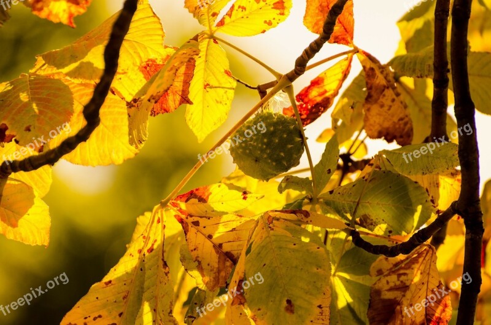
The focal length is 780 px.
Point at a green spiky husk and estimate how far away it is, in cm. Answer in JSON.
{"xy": [267, 145], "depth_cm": 59.2}
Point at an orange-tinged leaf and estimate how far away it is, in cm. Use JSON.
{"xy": [162, 91], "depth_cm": 50.6}
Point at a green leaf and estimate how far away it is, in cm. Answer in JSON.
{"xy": [382, 203], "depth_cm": 56.3}
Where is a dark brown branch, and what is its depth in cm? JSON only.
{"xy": [408, 243], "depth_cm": 51.9}
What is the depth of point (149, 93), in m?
0.503
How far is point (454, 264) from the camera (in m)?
0.666
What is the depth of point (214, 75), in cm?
57.8
